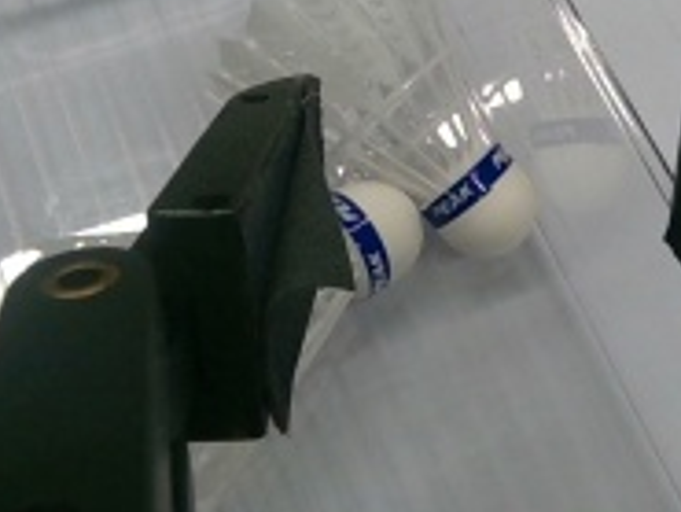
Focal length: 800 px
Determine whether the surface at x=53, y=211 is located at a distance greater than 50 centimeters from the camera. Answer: nope
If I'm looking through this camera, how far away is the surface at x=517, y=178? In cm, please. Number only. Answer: 18.5
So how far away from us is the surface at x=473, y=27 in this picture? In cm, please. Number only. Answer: 22.8
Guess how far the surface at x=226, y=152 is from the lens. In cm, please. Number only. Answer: 9.4
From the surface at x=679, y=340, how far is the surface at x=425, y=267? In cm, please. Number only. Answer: 6.9
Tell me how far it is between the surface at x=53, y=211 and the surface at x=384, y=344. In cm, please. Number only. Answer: 9.1
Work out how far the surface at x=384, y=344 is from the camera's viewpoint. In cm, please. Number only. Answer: 20.3
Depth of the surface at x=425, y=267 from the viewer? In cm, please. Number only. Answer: 20.8
